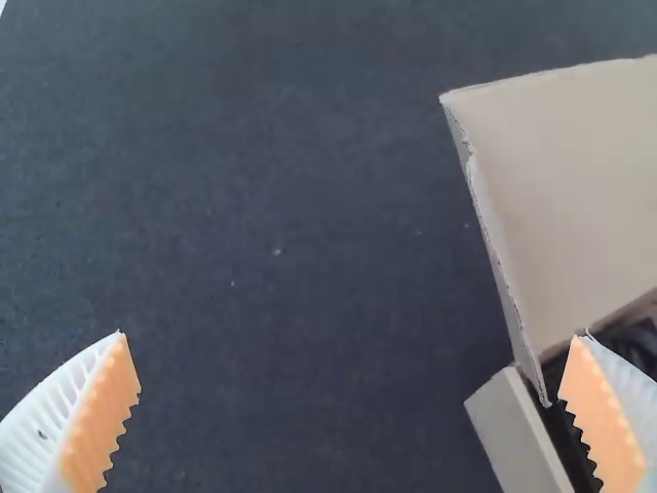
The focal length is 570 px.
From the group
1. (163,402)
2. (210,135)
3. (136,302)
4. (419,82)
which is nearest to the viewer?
(163,402)

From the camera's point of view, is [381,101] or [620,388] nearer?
[620,388]

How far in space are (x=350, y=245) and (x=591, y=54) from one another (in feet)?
1.091

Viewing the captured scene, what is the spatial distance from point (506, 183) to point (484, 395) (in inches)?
4.62

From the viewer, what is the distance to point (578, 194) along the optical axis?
0.259 meters

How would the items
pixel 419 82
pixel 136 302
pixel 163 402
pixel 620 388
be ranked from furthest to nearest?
pixel 419 82
pixel 136 302
pixel 163 402
pixel 620 388

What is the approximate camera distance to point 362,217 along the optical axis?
1.275 ft

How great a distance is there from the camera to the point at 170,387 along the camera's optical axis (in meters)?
0.327

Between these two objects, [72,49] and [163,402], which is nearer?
[163,402]

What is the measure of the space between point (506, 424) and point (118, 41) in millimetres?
464

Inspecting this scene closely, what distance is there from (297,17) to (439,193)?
225 mm

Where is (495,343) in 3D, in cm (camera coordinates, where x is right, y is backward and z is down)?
(9.1, -35.3, 5.6)

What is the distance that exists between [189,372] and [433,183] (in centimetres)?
21.5

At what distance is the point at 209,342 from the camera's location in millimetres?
342

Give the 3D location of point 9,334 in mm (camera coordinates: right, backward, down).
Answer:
(-248, -331, 56)

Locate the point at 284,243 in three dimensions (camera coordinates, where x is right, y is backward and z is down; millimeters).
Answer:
(-46, -376, -9)

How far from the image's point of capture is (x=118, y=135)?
41.1cm

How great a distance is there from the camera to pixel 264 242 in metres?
0.375

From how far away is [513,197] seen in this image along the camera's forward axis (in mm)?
249

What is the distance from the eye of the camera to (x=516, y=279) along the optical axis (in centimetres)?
25.1

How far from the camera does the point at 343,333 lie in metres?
0.351

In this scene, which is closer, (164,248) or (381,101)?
(164,248)

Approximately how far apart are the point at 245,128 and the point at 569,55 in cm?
31.7
